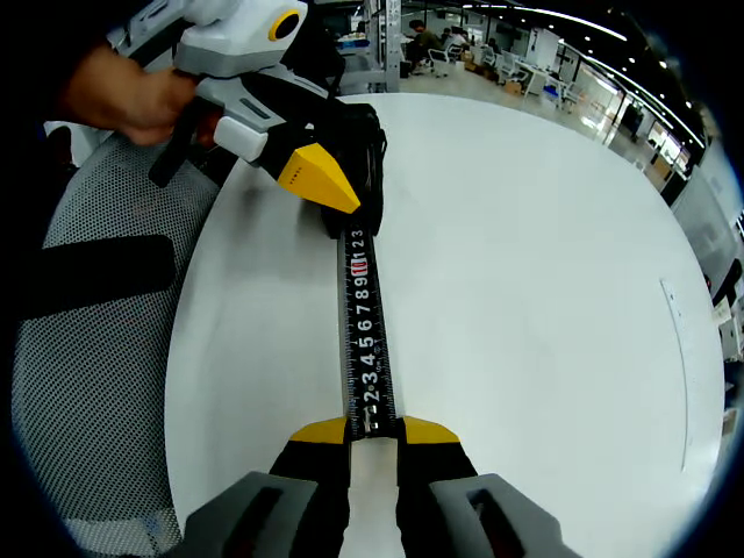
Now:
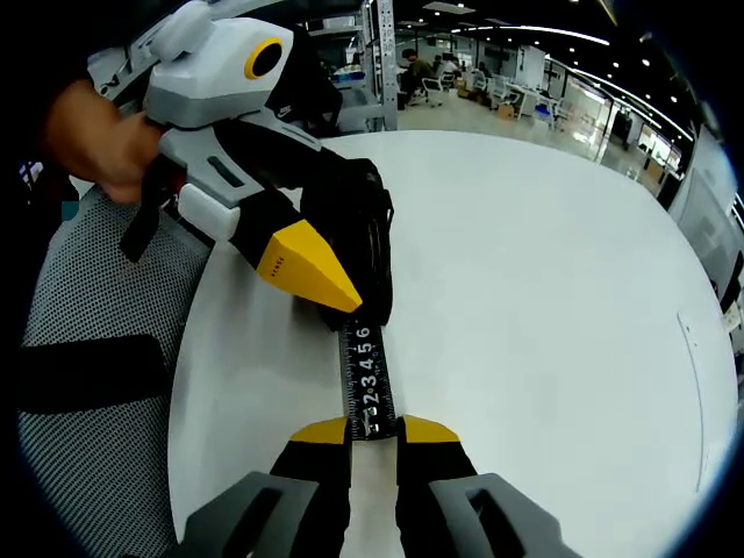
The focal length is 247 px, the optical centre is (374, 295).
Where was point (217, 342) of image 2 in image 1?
[226, 257]
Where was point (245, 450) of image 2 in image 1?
[245, 347]
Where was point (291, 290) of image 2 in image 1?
[303, 194]
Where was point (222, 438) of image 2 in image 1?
[223, 339]
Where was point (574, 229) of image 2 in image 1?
[558, 185]
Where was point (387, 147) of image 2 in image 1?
[388, 106]
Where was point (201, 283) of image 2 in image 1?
[212, 214]
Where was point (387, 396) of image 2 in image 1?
[376, 281]
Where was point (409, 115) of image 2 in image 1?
[413, 83]
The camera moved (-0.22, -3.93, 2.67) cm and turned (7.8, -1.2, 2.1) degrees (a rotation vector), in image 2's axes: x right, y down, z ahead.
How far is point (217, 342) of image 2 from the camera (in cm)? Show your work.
In image 1: (226, 257)
Lens distortion: too large to triangulate
Depth ≈ 16.2 cm
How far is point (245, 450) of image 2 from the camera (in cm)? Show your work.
In image 1: (245, 347)
Lens distortion: too large to triangulate
Depth ≈ 11.7 cm
